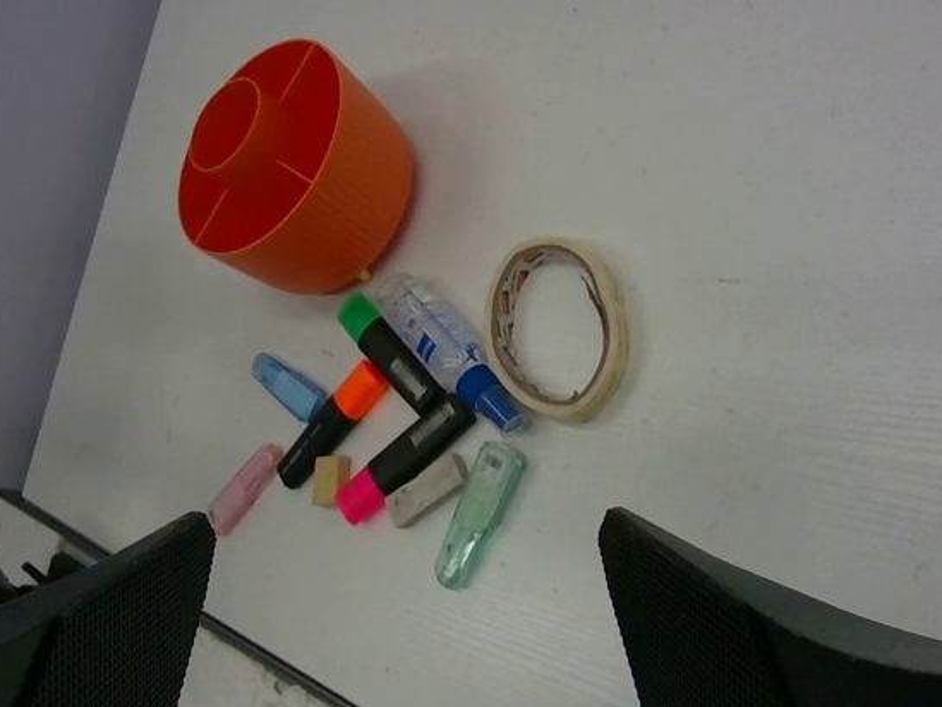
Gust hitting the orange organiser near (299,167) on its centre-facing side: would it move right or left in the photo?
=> left
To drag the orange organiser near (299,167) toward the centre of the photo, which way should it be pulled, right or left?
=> right
